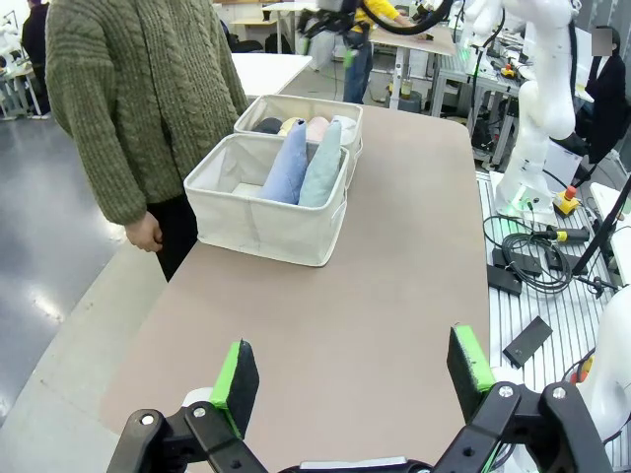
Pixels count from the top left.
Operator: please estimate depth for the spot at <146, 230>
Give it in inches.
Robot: 26.8
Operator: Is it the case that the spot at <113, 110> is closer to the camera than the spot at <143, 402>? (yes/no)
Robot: No.
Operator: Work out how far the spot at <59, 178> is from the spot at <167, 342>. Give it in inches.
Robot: 109.6
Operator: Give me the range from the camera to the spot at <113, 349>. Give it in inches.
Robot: 56.9
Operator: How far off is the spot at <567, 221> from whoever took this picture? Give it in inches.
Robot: 39.3
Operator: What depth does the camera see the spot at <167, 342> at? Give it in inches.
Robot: 21.7
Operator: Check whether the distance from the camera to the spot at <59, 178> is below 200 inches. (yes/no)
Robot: Yes.
